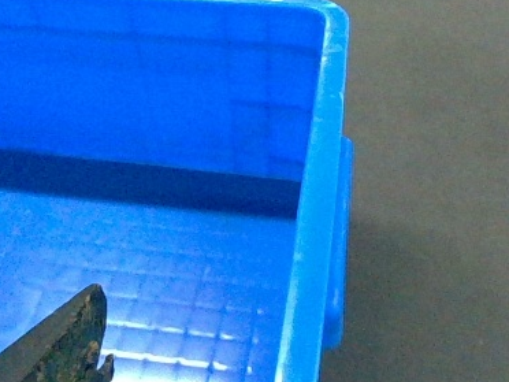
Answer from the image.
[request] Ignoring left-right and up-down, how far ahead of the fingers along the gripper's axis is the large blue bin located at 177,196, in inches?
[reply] 12 in in the pointing direction.
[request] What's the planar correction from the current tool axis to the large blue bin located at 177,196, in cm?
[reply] Move the gripper 9 cm to the left and 16 cm down.
